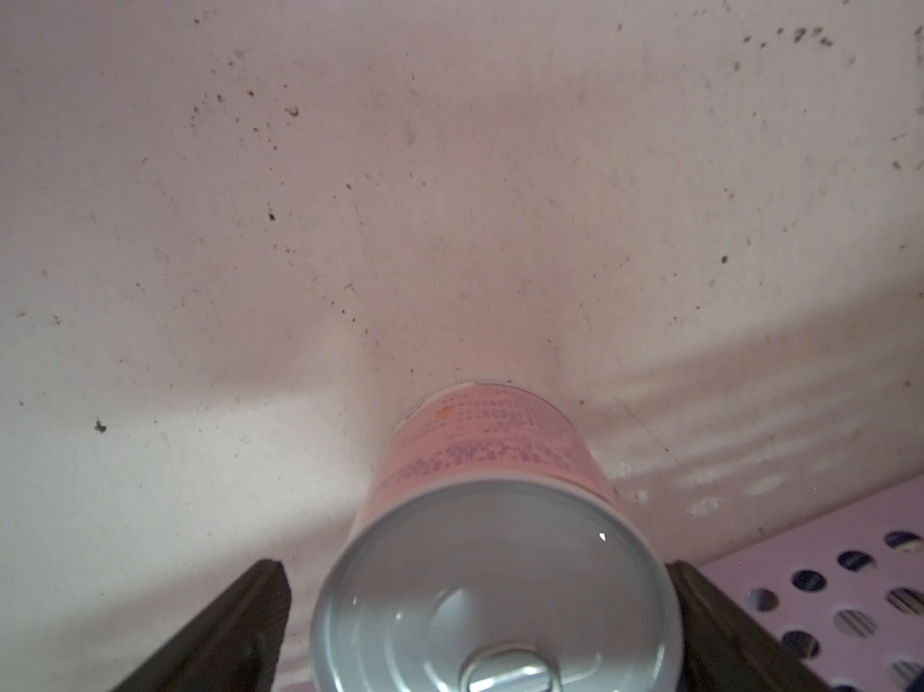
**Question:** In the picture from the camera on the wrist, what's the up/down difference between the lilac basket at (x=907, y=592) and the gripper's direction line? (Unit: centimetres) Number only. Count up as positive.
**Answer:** -1.3

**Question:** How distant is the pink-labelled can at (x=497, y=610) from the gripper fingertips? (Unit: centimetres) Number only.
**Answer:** 1.4

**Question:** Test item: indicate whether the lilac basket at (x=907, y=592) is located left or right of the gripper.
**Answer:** right

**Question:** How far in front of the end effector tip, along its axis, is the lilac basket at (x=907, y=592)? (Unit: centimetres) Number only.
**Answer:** 0.7

